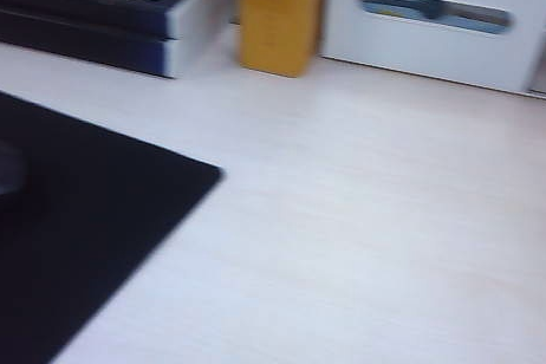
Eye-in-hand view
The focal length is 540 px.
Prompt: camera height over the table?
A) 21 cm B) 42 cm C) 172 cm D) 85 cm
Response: A

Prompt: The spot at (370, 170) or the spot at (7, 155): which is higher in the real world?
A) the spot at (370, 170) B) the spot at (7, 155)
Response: B

